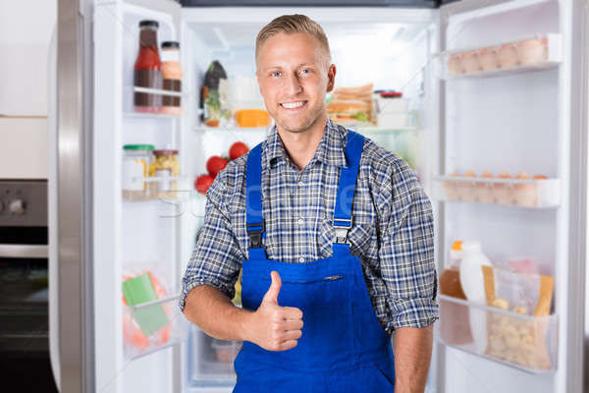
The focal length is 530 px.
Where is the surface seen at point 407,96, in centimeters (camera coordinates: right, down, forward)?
(43, -38, 203)

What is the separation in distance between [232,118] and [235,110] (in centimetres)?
3

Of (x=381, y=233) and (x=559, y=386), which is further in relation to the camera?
(x=559, y=386)

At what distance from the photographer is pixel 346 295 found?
1.13 meters

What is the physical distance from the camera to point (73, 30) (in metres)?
1.58

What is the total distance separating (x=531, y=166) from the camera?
5.88ft

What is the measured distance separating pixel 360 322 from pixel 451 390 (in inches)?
42.3

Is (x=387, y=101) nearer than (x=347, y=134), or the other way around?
(x=347, y=134)

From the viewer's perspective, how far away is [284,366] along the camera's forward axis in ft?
3.73

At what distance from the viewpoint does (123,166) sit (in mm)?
1738

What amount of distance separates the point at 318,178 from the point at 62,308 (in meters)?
0.97

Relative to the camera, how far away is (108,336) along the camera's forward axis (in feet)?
5.65

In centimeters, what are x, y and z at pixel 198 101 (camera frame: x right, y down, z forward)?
(-36, -36, 203)

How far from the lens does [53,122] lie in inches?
63.4

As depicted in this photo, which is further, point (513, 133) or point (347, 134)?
point (513, 133)

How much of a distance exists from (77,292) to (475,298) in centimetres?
131

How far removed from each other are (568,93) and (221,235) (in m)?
1.12

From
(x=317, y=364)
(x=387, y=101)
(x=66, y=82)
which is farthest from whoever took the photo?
(x=387, y=101)

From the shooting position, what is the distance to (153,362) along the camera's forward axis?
1.97m

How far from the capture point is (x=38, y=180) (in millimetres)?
1722

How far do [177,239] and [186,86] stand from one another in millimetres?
552

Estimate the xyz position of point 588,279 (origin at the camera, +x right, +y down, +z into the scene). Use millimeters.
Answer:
(880, 248, 1598)

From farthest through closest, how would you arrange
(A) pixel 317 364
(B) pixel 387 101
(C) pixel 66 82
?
(B) pixel 387 101, (C) pixel 66 82, (A) pixel 317 364
